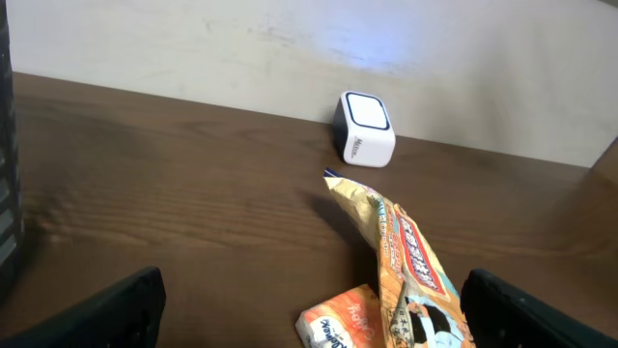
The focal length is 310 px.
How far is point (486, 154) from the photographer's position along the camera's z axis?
2.446 ft

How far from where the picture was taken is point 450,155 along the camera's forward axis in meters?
0.678

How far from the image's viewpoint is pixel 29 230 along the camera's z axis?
0.879 ft

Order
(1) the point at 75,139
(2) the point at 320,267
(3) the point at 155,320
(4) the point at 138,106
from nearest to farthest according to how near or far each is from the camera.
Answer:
(3) the point at 155,320 < (2) the point at 320,267 < (1) the point at 75,139 < (4) the point at 138,106

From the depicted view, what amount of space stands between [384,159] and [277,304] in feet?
1.049

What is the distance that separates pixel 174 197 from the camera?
34.9 centimetres

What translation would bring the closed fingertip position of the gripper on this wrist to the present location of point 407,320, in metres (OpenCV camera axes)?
(0.064, 0.062, 0.109)

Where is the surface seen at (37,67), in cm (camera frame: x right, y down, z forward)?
(-42.9, -16.8, 48.6)

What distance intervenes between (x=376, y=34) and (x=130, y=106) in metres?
0.426

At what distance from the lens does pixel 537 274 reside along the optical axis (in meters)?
0.416

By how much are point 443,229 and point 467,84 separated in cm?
35.7

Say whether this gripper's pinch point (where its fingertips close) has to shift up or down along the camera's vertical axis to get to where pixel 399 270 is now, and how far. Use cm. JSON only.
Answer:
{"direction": "down", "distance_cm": 4.2}

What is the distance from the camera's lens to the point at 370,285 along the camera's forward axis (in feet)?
1.017

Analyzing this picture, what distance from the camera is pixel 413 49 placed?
22.87 inches

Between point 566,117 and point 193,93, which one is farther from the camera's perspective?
point 566,117

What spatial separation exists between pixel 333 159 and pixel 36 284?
39.1 cm

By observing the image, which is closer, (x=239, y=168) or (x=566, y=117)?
(x=239, y=168)

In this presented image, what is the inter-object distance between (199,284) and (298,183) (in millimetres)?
204

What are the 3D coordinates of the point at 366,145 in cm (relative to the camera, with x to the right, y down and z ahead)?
(8.8, -4.6, 50.0)

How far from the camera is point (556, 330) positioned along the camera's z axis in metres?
0.059

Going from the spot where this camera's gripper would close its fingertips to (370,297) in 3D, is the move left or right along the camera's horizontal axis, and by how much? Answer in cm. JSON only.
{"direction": "right", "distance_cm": 5.5}

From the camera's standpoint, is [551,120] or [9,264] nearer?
[9,264]

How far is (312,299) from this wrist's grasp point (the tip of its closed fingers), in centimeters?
21.1

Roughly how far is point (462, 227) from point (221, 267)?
0.348m

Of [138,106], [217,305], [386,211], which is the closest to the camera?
[217,305]

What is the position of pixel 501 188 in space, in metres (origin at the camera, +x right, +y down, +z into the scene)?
(0.371, 0.028, 0.606)

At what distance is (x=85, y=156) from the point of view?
1.196ft
